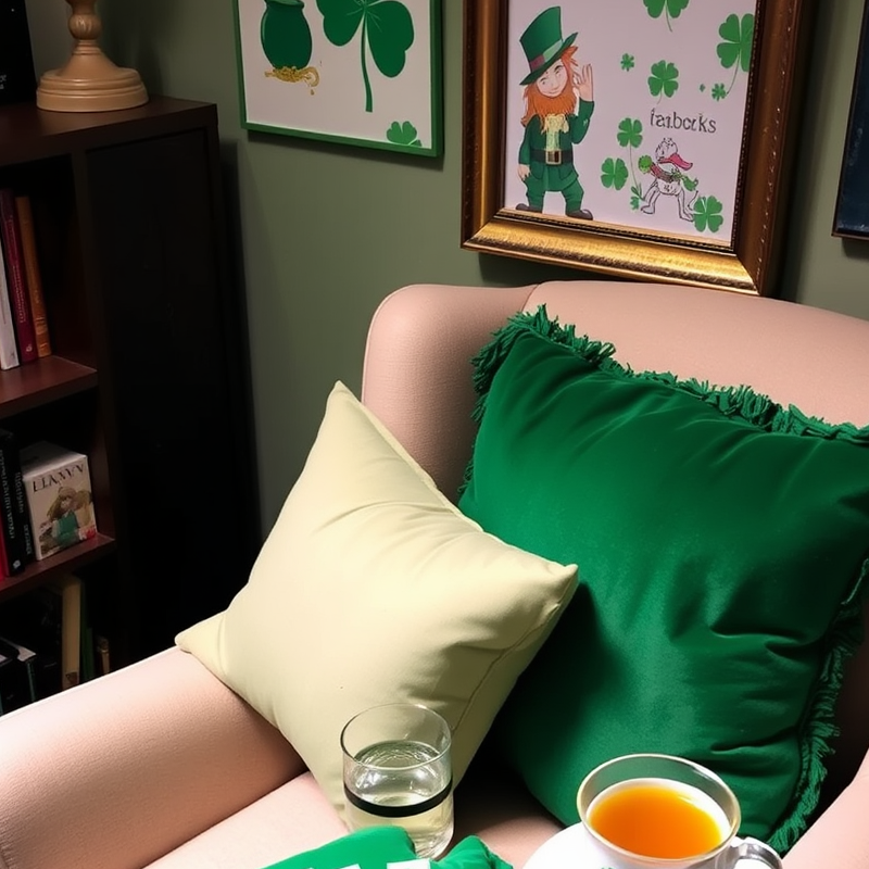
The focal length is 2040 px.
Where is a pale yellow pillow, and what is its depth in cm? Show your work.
Pixel: (378, 603)
Opposite edges: (181, 647), (572, 567)
Span in pixels = sqrt((572 - 181)^2 + (647 - 567)^2) = 399 px
Actual span ≈ 33.4 cm
Distance = focal length * actual span / span in pixels = 2040 * 33.4 / 399 = 170.8 cm
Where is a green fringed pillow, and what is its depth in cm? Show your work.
Pixel: (687, 566)
Opposite edges: (542, 309), (813, 813)
Span in pixels = sqrt((813 - 542)^2 + (813 - 309)^2) = 572 px
Actual span ≈ 46.1 cm
Distance = focal length * actual span / span in pixels = 2040 * 46.1 / 572 = 164.4 cm
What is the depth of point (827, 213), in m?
1.87
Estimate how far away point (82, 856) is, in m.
1.69
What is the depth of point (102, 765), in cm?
170.2
